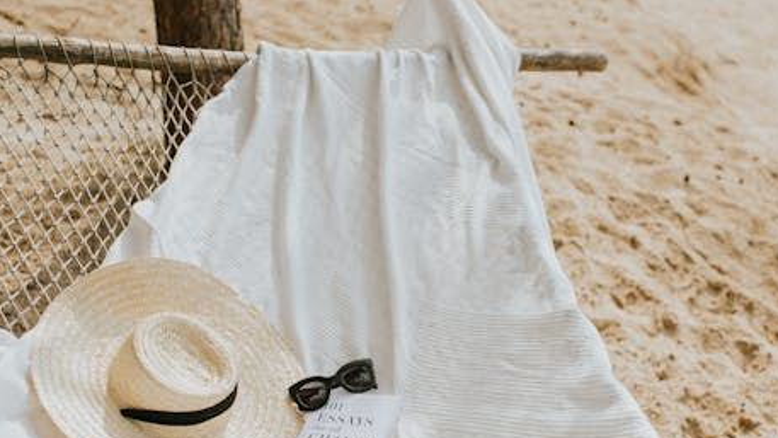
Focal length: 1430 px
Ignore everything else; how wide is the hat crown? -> 0.18 m
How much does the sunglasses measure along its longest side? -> 0.14 m
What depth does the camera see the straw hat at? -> 2.06 m
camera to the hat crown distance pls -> 2.10 m
